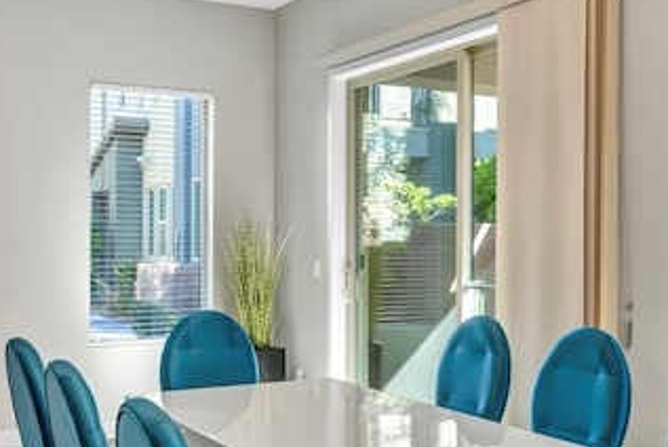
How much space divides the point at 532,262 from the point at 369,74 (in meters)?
2.10

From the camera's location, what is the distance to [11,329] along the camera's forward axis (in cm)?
550

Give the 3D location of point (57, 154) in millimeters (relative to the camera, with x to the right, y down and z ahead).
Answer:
(-1735, -429, 5678)

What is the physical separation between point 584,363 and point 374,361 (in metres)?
2.80

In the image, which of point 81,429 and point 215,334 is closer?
point 81,429

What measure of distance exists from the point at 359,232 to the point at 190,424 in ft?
10.4

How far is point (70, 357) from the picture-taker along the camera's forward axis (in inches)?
225

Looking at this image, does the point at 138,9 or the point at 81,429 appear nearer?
the point at 81,429

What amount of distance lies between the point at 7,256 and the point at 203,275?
132 centimetres

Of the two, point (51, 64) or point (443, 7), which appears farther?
point (51, 64)

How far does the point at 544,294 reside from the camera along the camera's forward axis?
3.77 metres

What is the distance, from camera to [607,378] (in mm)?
2688

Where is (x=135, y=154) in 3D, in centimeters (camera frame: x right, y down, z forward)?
(-132, -46, 602)

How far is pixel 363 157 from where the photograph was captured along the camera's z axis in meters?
5.65

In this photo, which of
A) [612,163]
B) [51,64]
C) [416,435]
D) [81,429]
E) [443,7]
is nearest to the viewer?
[81,429]

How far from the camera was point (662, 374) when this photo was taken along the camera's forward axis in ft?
11.0

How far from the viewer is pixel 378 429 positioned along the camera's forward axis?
259 cm

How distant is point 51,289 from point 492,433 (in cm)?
380

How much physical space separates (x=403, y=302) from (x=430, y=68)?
135 centimetres

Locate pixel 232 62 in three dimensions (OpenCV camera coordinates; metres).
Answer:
(-0.71, -1.13, 6.30)

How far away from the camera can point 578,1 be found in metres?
3.62

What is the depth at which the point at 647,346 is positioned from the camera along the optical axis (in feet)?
11.2

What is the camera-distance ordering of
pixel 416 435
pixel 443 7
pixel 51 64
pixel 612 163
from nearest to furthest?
pixel 416 435 → pixel 612 163 → pixel 443 7 → pixel 51 64
